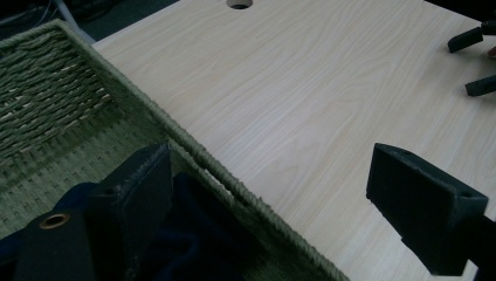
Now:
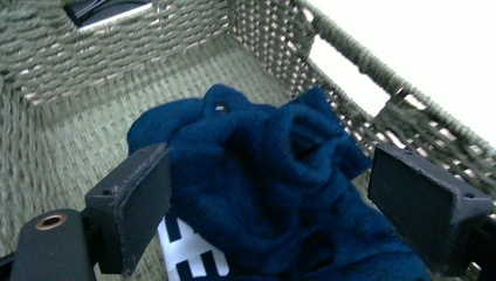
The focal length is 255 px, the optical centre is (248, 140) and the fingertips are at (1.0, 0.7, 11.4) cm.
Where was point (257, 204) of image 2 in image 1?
out of view
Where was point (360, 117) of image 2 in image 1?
[225, 202]
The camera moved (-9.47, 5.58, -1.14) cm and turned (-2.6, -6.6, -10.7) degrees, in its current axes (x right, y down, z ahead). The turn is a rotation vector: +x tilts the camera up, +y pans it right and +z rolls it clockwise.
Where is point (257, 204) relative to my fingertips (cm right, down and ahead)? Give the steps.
Match in image 1: out of view, so can't triangulate
Depth by eye ≈ 17.5 cm
Right of the camera = (x − centre x) × depth ÷ focal length = (257 − 248) × 17.5 ÷ 255 = 0.6 cm
Down from the camera = (y − centre y) × depth ÷ focal length = (204 − 140) × 17.5 ÷ 255 = 4.4 cm
Offset = (right, down, depth) − fingertips = (0.6, 4.4, 17.5) − (1.0, 0.7, 11.4) = (-0.4, 3.7, 6.1) cm
Between the fingers? no
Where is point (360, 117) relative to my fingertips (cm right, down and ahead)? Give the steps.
Match in image 1: (225, 202)
Lens distortion: small
Corrected for the turn = (225, 202) rotated by (2.6, 6.6, 10.7) degrees = (244, 187)
Disparity in x = 244 − 360 = -116 px
Pixels from centre = 244 − 248 = -4 px
Depth = (focal length × move right − pixels from centre × move ahead) ÷ disparity = (255 × (-9.47) − (-4) × (-1.14)) ÷ (-116) = (-2414.85 − 4.56) ÷ (-116) = -2419.41 ÷ (-116) = 20.9 cm
Right of the camera ≈ 9.3 cm
Down from the camera ≈ -1.9 cm
Offset = (right, down, depth) − fingertips = (9.3, -1.9, 20.9) − (1.0, 0.7, 11.4) = (8.3, -2.6, 9.5) cm
Between the fingers? no
